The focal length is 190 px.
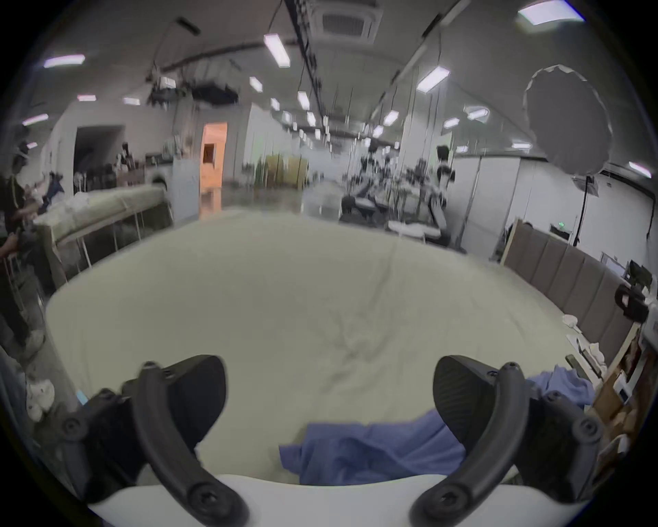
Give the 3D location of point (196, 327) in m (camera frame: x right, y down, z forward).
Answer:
(-0.226, 0.108, 0.270)

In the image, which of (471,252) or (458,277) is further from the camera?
(471,252)

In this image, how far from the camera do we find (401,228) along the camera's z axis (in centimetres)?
151.2

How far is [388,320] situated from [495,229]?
3.078 m

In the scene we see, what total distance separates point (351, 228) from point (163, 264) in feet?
3.039

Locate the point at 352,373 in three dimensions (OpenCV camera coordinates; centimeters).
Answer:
(3.4, 16.1, 25.7)

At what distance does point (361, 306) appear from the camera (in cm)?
41.9

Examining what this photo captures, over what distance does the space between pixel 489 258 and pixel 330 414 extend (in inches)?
126.80

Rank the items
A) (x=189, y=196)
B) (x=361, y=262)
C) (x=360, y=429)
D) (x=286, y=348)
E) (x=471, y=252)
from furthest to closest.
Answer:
(x=471, y=252)
(x=189, y=196)
(x=361, y=262)
(x=286, y=348)
(x=360, y=429)

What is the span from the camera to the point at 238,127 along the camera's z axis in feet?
17.025

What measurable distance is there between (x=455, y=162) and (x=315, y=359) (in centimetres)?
486.1

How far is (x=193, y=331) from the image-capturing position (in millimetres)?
260

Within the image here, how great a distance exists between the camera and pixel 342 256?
2.211 feet

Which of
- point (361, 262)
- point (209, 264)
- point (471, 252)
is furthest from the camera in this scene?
point (471, 252)

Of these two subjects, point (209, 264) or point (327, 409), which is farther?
point (209, 264)

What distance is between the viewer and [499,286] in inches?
28.08

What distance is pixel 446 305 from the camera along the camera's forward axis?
1.574 ft

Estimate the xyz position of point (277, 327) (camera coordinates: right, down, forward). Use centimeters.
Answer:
(-9.0, 11.0, 32.0)

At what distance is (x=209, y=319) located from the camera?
295 mm

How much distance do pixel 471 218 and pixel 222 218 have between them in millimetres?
3723

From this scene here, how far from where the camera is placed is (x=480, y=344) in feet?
1.102

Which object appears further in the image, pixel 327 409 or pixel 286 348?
pixel 286 348

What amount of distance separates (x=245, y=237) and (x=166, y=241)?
310mm
